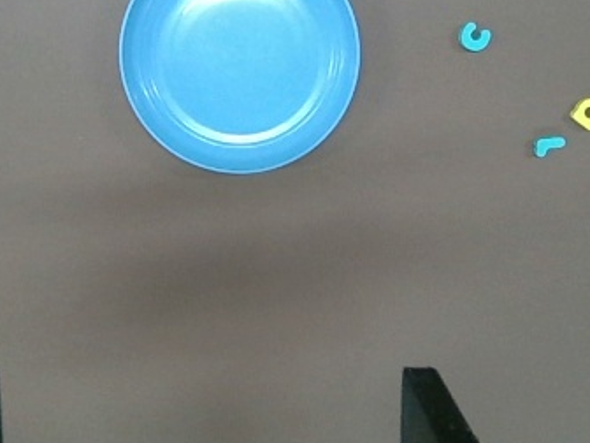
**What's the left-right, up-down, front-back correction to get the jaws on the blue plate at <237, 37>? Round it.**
0 cm to the right, 10 cm up, 42 cm forward

